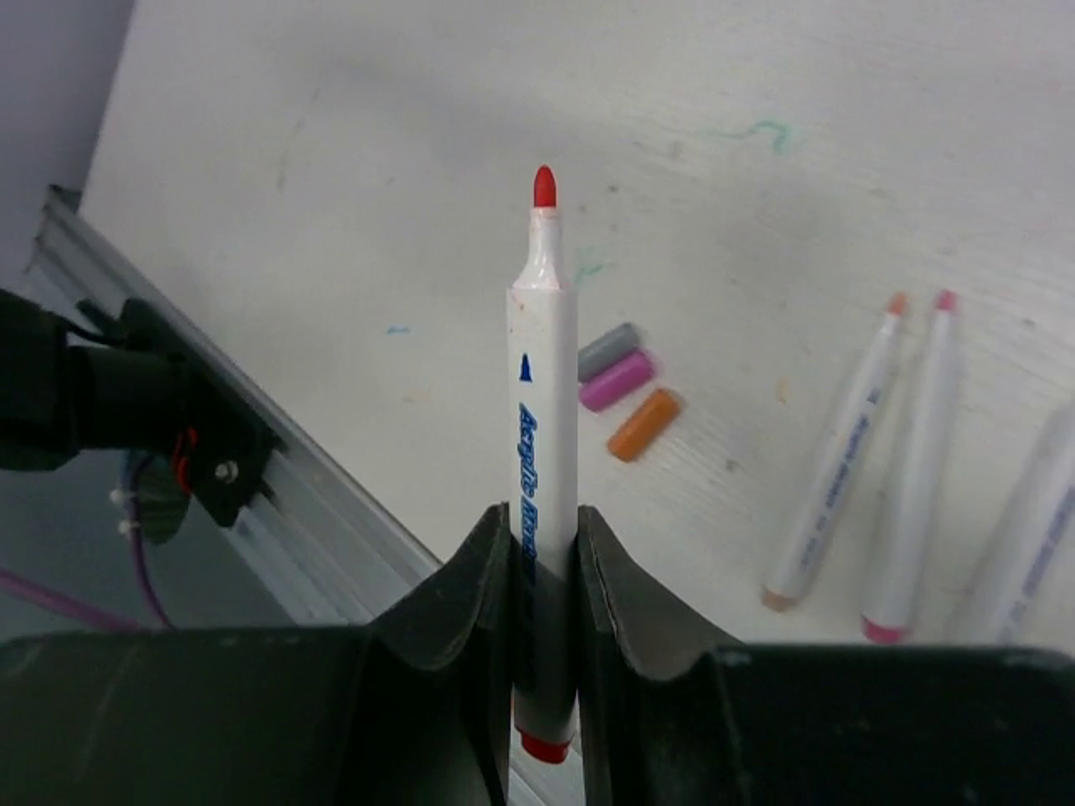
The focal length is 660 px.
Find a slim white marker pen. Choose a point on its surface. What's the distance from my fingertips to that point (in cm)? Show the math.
Where the fingertips would meet: at (544, 493), depth: about 14.9 cm
Slim white marker pen: at (543, 314), depth: about 11.1 cm
Forward = object depth - fingertip depth = 11.1 - 14.9 = -3.8 cm
Right of the fingertips: about 0.0 cm
Down from the fingertips: about -3.4 cm
Distance = sqrt(forward^2 + right^2 + down^2) = sqrt((-3.8)^2 + 0.0^2 + (-3.4)^2) = 5.1 cm
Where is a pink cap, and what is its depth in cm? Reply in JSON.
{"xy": [629, 373], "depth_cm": 25.7}
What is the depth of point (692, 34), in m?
0.256
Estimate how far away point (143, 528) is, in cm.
46.0
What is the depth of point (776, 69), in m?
0.238
